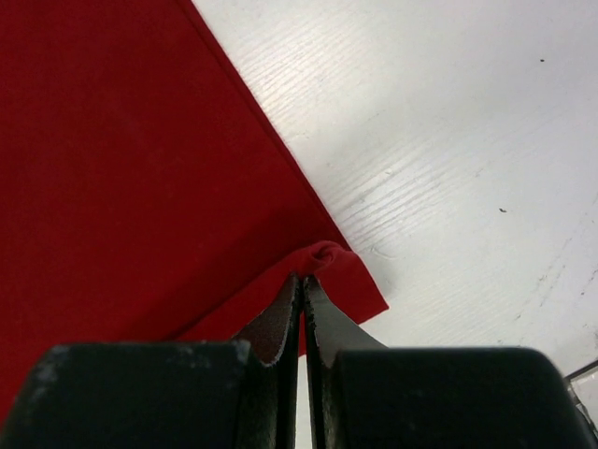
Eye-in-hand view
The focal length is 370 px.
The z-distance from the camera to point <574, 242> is 24.5 centimeters.
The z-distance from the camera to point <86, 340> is 24.9 centimeters.
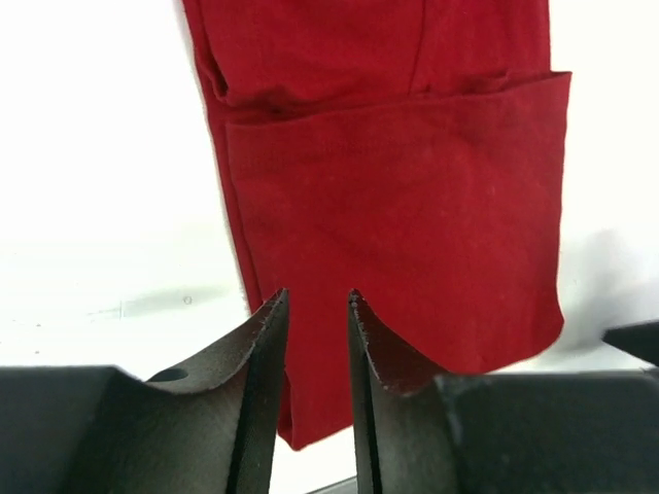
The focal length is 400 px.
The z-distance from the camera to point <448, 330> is 26.7 centimeters.
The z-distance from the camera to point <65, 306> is 19.7 centimeters.
